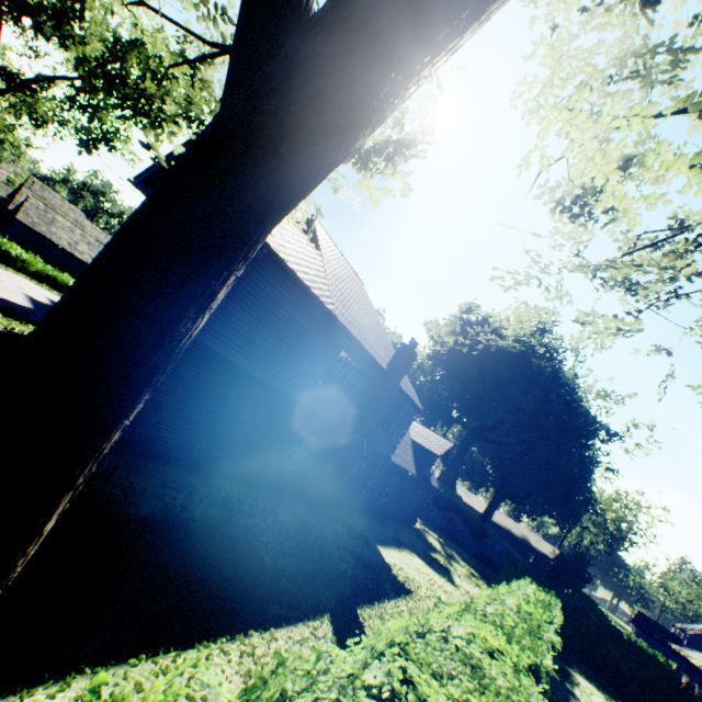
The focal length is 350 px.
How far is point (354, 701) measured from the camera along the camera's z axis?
321 cm

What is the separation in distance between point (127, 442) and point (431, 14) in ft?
37.0

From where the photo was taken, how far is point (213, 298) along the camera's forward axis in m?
1.45

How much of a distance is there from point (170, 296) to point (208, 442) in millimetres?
11510

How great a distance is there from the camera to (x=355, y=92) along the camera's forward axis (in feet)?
4.06

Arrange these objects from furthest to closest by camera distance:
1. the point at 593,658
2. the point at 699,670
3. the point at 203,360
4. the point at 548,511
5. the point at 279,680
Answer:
the point at 548,511 > the point at 699,670 > the point at 593,658 > the point at 203,360 > the point at 279,680

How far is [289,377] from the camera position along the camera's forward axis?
42.9ft

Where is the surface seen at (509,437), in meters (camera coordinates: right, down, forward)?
(25.22, 13.70, 55.84)

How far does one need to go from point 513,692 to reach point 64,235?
42569 mm

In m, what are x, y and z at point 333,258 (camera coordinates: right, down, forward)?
(-0.84, -4.58, 17.34)

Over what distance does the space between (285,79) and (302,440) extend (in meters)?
15.0

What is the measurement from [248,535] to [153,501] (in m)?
2.85

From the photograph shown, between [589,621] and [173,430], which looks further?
[589,621]

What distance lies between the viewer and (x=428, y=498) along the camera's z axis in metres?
28.2

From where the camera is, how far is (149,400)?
972 cm

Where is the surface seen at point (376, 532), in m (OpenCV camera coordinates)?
(1.35, 9.53, 18.42)

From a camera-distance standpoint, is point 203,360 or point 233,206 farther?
point 203,360

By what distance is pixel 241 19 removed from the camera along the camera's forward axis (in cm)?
145

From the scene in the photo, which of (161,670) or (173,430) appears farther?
(173,430)

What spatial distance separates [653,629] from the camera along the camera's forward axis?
55719 mm

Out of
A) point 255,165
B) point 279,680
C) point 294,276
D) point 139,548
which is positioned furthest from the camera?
point 294,276

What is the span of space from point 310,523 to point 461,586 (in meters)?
11.8

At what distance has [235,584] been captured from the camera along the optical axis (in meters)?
7.55
